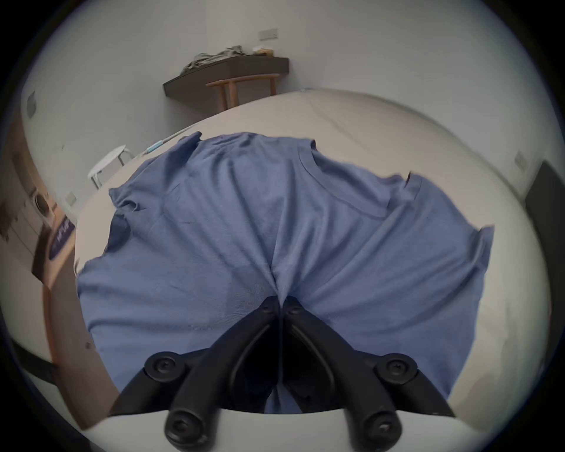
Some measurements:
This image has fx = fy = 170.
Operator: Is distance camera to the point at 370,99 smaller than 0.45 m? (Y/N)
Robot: N
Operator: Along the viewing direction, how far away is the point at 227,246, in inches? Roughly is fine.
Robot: 6 in
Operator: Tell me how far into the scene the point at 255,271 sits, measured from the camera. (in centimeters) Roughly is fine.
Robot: 13 cm
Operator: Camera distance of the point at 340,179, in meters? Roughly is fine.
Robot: 0.19 m
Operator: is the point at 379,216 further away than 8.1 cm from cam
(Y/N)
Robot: Y
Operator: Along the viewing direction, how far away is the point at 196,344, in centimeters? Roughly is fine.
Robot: 10 cm
